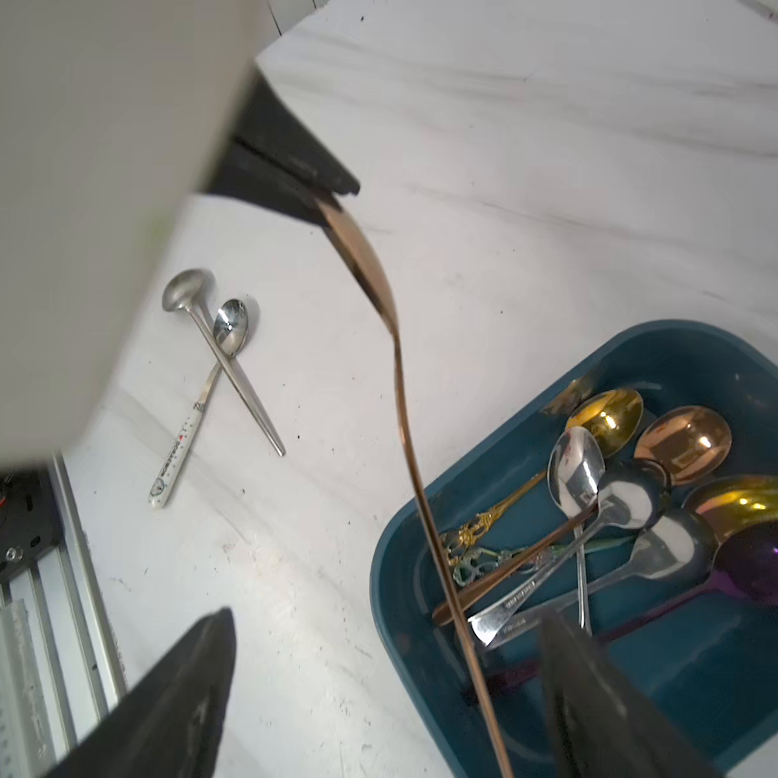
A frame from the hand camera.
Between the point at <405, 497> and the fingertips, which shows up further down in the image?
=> The fingertips
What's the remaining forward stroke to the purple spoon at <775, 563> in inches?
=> 4.0 inches
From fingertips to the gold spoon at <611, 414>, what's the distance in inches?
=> 9.1 inches
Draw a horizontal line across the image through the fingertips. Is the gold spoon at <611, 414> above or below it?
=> Above
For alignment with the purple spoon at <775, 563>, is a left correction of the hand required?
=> No
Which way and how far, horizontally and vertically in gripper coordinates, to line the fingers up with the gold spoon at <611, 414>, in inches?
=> 5.6 inches right and 1.9 inches down
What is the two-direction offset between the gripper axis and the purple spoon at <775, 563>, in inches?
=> 7.9 inches right and 3.4 inches down
